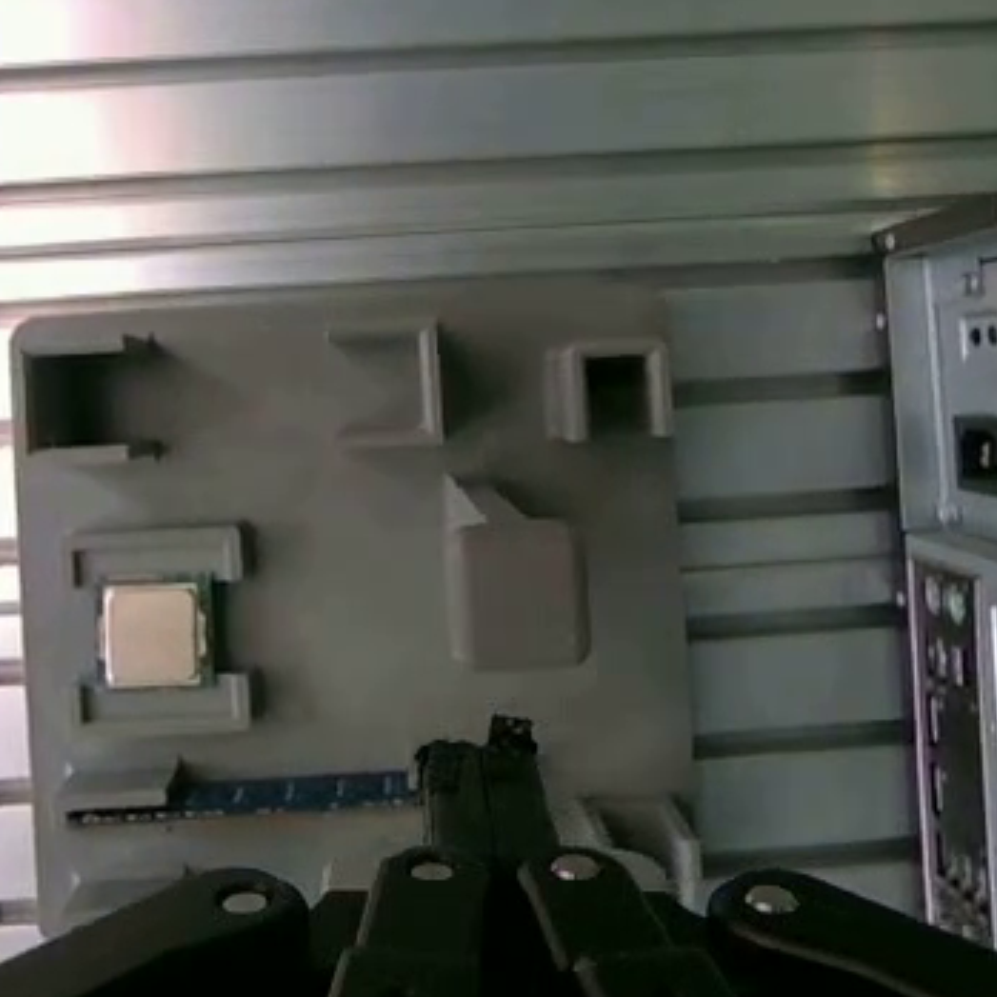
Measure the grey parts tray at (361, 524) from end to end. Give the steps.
Actual size ≈ 21.5 cm
Opposite edges: (27, 622), (674, 579)
Apparent size = √((674 - 27)² + (622 - 579)²) = 648 px
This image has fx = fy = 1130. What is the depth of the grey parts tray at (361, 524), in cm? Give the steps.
Distance from the camera = focal length × actual size / apparent size = 1130 × 21.5 / 648 = 37.5 cm
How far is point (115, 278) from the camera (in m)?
0.383
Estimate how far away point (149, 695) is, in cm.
36.2
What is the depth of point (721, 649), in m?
0.383
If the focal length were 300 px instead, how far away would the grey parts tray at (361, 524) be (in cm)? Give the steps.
Distance from the camera = focal length × actual size / apparent size = 300 × 21.5 / 648 = 10.0 cm
